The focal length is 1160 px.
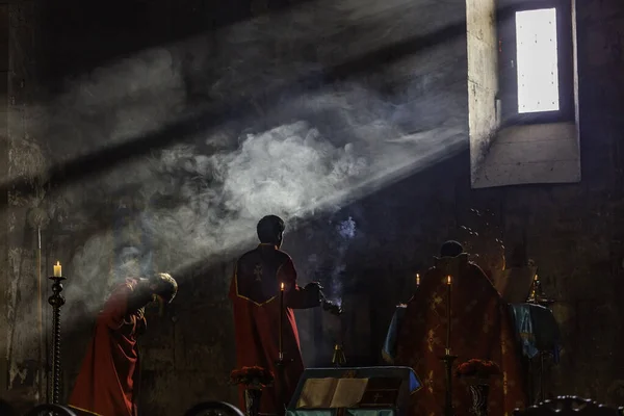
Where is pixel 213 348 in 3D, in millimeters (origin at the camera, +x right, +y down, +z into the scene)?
(-971, 1392, 11430)

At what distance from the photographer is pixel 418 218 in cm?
1085

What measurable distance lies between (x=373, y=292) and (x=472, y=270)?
2.21 meters

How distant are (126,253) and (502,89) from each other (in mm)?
4132

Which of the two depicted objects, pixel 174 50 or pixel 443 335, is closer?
pixel 443 335

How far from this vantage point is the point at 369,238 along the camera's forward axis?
1099cm

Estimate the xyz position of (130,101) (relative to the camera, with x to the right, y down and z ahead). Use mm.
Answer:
(-1878, -1103, 11977)

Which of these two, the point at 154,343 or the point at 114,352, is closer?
the point at 114,352

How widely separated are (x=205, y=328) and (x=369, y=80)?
2.93 m

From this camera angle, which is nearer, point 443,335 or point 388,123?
point 443,335

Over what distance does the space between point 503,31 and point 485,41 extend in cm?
40

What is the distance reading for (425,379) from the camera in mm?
8945

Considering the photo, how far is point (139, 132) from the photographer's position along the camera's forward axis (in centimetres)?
1191

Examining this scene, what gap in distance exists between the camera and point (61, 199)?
11.9 meters

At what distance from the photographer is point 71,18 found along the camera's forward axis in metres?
12.0

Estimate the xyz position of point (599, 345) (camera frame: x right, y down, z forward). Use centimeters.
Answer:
(252, 121, 1015)

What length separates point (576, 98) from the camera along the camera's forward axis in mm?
10758

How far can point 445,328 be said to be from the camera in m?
8.89

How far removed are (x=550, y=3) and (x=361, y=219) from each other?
9.45 ft

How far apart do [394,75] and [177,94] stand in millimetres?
2284

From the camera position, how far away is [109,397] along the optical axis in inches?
339
